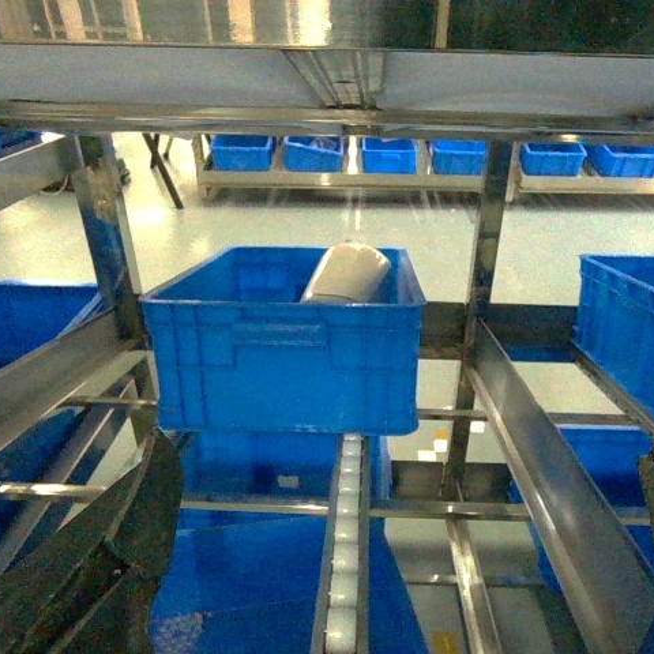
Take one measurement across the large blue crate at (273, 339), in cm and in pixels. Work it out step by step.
Physical span ≈ 30.2 cm
Edges: (151, 338), (418, 342)
Span in pixels = √((418 - 151)² + (342 - 338)²) = 267 px
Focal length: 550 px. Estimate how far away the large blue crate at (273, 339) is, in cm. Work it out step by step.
Depth = focal length · physical span / span in pixels = 550 · 30.2 / 267 = 62.2 cm
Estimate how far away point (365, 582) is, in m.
0.463
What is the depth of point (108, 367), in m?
0.920
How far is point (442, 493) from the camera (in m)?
1.206
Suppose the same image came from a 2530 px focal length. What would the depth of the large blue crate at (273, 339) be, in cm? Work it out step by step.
Depth = focal length · physical span / span in pixels = 2530 · 30.2 / 267 = 286.2 cm
